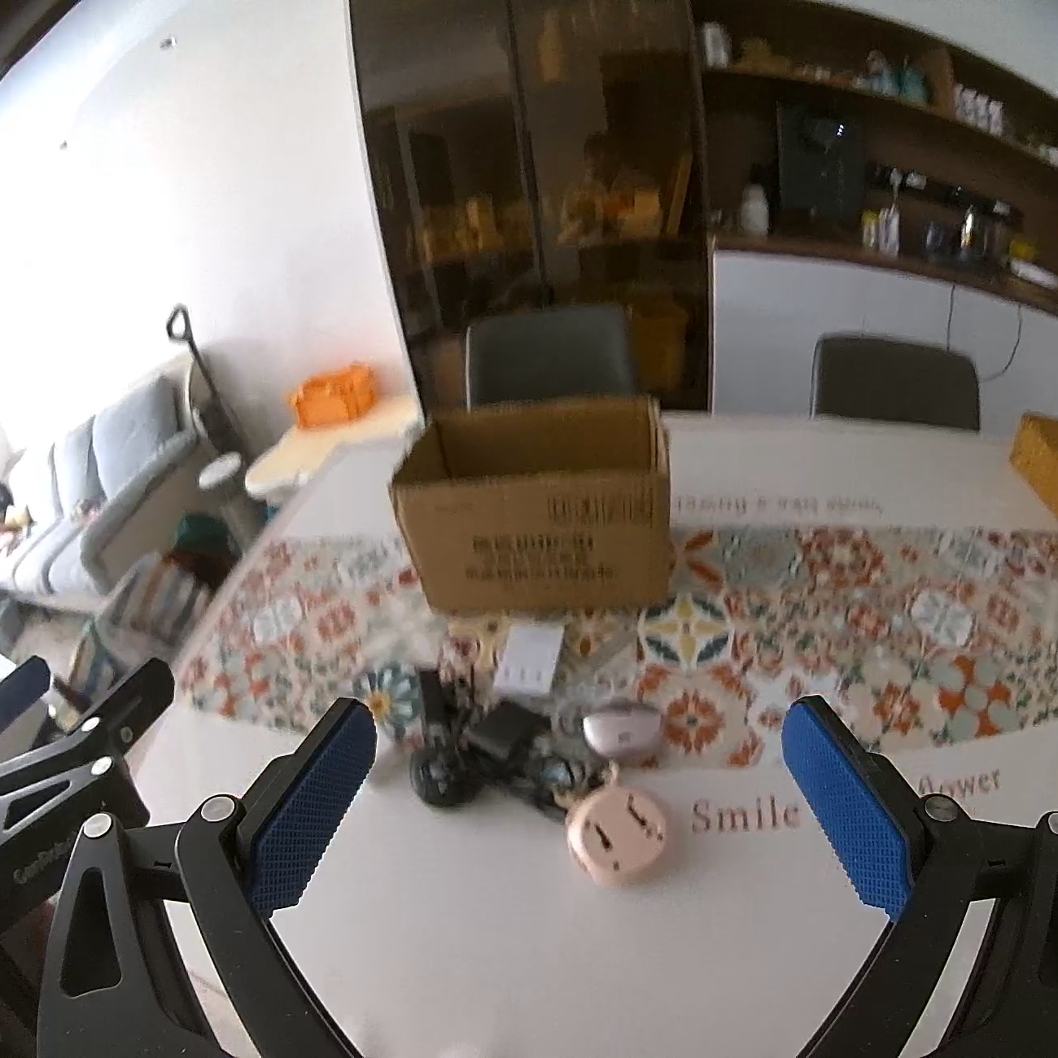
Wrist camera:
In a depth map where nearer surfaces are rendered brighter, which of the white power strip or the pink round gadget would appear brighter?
the pink round gadget

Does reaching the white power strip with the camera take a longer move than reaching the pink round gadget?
yes

